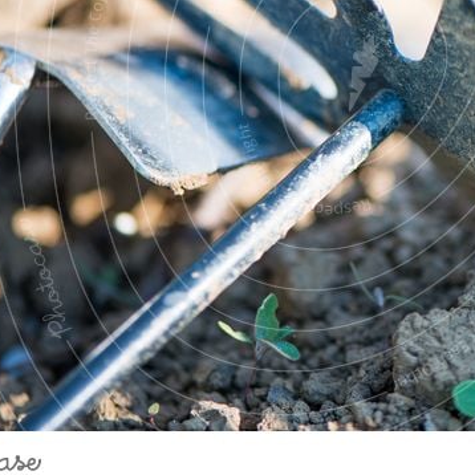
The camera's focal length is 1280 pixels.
- Euclidean the garden hand tool at column 366, row 106–the metal tool handle at column 219, row 263: 0.069 meters
- lens-to-small stone at column 450, row 350 distance: 0.389 meters
- camera range to the garden hand tool at column 366, row 106: 0.399 meters
- distance from camera to the metal tool handle at column 219, row 263: 0.369 meters
- the spot at column 31, row 227 z-depth: 0.487 meters
- camera depth of the spot at column 459, row 382: 0.383 meters
- nearest to cam (the spot at column 174, row 236|the spot at column 450, row 329): the spot at column 450, row 329
